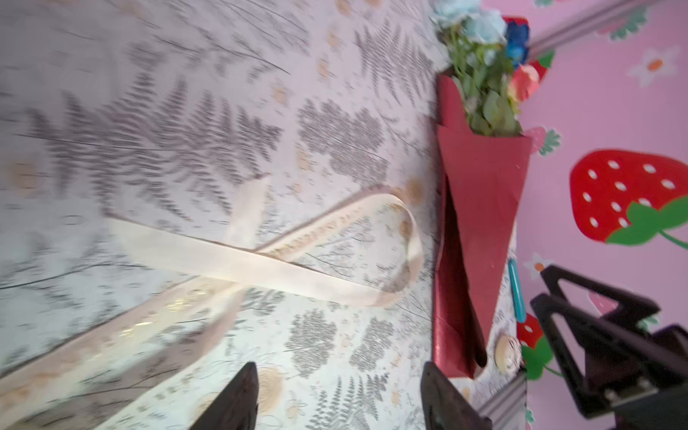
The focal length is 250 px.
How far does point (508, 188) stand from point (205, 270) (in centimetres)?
50.2

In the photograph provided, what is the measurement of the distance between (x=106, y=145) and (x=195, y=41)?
0.322ft

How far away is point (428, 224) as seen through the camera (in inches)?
15.02

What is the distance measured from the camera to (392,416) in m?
0.320

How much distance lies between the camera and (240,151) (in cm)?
21.8

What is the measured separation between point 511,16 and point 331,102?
53.2 centimetres

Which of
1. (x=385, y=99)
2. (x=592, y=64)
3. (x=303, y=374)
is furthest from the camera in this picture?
(x=592, y=64)

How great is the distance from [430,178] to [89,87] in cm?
36.8

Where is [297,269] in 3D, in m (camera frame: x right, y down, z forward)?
(-0.045, 0.050, 0.242)

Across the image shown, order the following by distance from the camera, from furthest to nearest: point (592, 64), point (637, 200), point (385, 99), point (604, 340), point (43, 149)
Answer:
point (592, 64)
point (637, 200)
point (385, 99)
point (604, 340)
point (43, 149)

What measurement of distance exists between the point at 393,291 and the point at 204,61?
297 millimetres

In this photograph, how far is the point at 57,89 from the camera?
0.509 feet

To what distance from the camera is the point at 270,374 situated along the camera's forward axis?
225mm

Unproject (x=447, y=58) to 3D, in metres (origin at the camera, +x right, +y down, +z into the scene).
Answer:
(0.167, -0.234, 0.425)

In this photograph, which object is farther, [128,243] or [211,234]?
[211,234]

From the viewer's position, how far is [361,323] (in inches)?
11.54

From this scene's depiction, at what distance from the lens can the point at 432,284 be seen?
0.383 m

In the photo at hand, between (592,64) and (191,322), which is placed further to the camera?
(592,64)

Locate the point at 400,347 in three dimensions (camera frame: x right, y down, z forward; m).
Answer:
(0.076, 0.168, 0.333)

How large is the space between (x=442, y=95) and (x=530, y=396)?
2.275ft

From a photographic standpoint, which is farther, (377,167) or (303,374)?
(377,167)

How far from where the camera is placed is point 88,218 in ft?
0.522

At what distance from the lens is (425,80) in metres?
0.385
